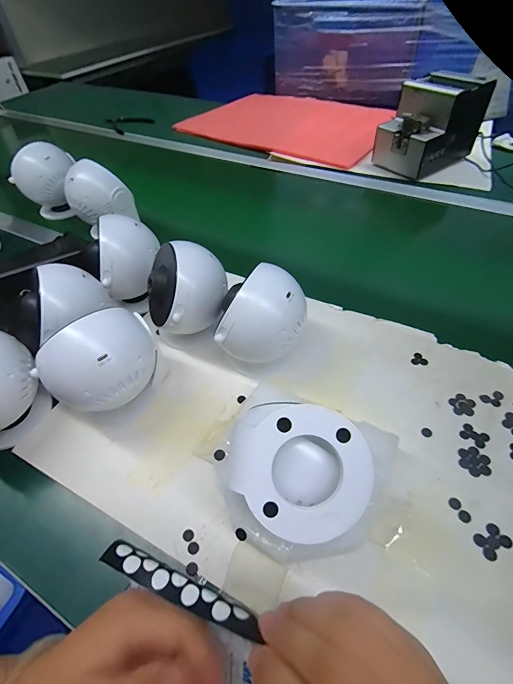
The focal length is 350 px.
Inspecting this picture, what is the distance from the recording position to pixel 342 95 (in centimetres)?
103.7

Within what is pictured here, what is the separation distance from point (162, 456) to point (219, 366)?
121 mm

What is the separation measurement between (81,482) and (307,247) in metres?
1.060

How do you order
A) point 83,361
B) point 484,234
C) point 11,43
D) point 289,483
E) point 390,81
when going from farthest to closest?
point 11,43 > point 484,234 > point 390,81 > point 83,361 > point 289,483

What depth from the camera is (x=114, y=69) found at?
1.623 m

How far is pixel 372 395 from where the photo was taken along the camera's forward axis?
1.283 feet

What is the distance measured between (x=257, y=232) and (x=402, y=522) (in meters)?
1.129

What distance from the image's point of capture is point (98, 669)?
0.171m

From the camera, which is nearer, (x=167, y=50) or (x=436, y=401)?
(x=436, y=401)

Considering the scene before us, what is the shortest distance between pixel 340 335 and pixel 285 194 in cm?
90.3

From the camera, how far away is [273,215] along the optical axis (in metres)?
1.237

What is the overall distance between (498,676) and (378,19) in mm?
1229

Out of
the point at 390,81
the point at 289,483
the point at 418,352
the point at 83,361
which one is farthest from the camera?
the point at 390,81

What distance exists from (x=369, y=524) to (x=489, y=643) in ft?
0.355

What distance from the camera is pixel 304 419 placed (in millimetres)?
230

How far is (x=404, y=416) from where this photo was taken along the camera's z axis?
1.220 feet

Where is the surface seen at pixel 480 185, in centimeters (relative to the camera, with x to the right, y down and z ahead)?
(45.0, -31.4, 69.2)

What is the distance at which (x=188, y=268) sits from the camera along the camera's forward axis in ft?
1.225

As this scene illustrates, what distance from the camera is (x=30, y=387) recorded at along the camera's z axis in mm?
348

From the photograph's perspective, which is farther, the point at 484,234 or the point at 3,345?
the point at 484,234

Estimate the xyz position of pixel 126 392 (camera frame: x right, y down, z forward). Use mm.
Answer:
(-127, 50, 338)

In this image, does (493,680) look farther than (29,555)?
No

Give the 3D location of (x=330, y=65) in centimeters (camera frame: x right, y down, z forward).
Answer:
(21.2, -78.8, 98.3)
